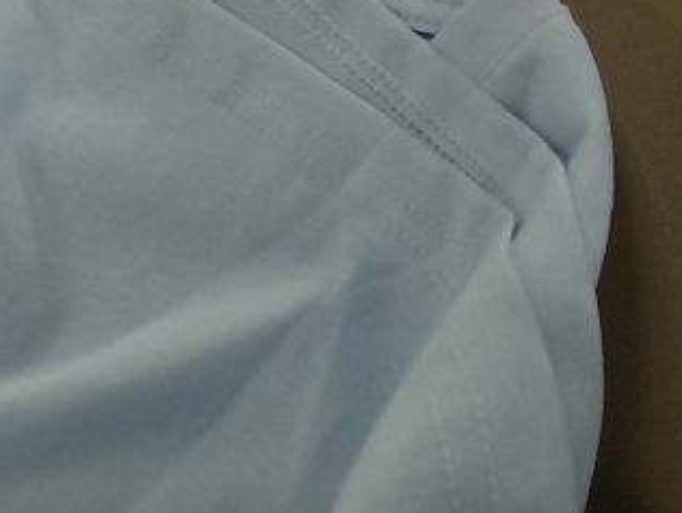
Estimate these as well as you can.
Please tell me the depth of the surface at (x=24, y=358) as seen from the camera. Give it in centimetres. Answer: 23.7 cm
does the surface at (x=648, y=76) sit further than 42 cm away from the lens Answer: no
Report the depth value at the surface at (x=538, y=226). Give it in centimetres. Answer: 22.2 cm
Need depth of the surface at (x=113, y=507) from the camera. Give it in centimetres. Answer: 22.4 cm
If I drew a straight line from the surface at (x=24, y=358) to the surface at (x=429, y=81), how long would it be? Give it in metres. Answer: 0.118 m
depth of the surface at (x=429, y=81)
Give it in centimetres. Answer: 24.1 cm
